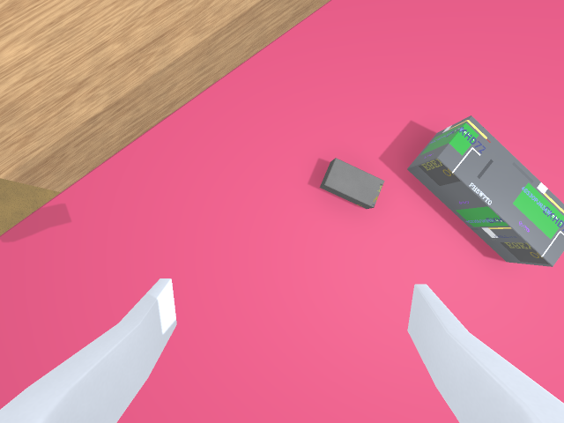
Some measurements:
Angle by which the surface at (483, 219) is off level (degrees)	90
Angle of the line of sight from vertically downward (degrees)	8
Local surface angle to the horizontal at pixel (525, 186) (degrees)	0
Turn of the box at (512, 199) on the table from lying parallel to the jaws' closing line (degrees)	40
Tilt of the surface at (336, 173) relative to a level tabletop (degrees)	1
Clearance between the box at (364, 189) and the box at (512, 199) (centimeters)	5
